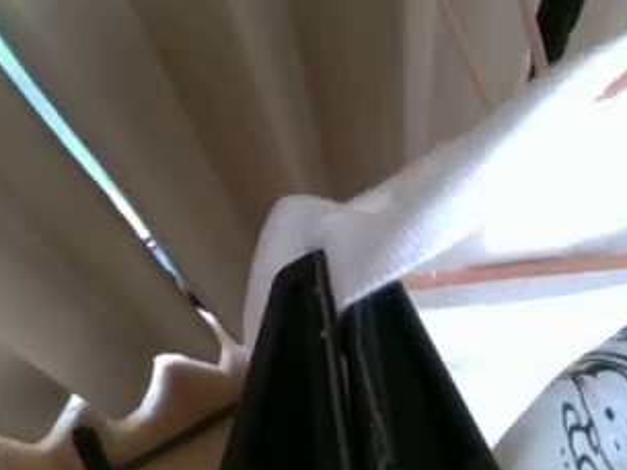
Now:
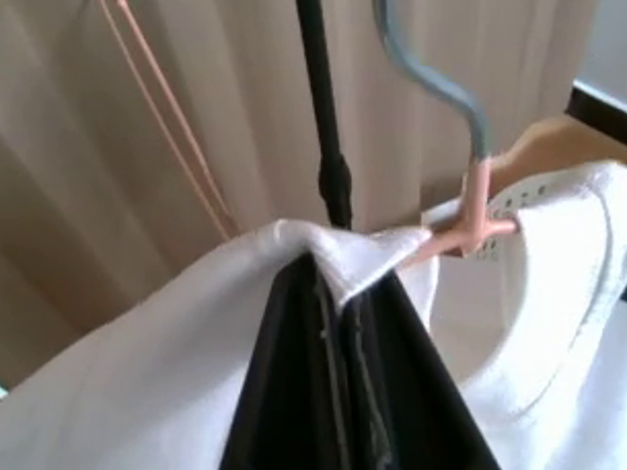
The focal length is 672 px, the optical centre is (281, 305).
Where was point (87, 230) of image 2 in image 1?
[254, 51]
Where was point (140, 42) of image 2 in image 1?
out of view
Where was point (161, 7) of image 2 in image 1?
out of view
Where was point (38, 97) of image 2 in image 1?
out of view
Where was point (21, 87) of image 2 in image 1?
out of view
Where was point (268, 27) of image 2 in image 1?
out of view
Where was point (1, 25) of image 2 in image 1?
out of view
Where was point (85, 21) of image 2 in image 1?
out of view
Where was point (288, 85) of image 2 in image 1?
out of view
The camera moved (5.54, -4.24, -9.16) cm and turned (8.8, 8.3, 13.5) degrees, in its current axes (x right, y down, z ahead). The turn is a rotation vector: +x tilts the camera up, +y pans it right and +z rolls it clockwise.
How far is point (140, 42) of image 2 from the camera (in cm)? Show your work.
Match in image 1: out of view, so can't triangulate
Depth ≈ 69.1 cm
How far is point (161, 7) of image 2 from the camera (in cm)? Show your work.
Match in image 1: out of view, so can't triangulate
Depth ≈ 69.1 cm
